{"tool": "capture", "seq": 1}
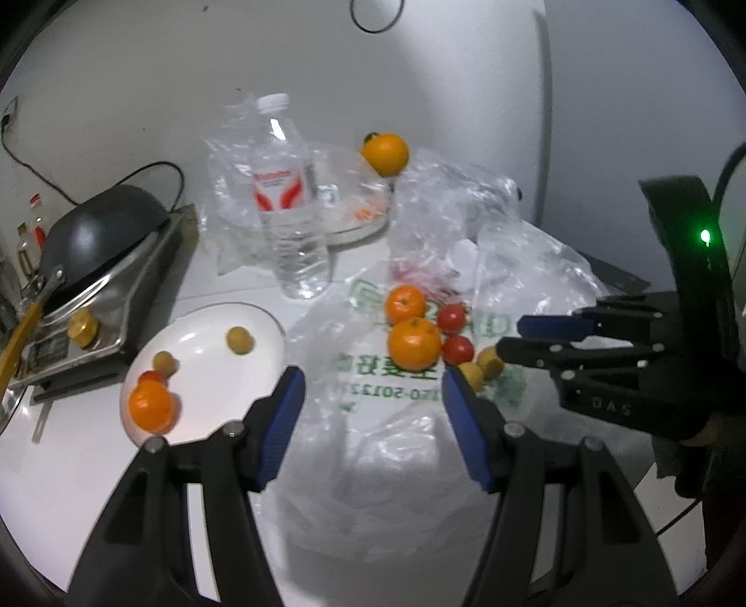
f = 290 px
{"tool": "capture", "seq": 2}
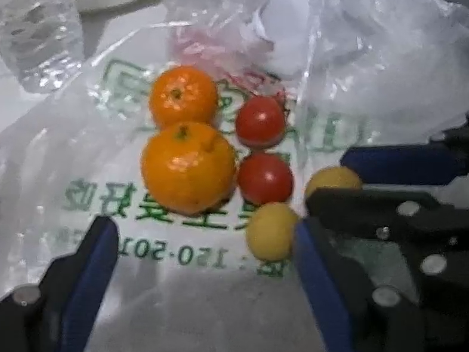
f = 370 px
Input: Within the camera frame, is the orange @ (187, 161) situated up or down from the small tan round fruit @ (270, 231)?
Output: Up.
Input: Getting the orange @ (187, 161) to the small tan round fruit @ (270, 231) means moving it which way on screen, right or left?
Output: Right.
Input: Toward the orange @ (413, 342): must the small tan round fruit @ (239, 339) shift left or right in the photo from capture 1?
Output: Right.
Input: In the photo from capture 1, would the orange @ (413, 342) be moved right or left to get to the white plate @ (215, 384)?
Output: Left.
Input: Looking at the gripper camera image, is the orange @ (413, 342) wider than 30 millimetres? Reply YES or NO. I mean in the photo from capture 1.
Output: YES.
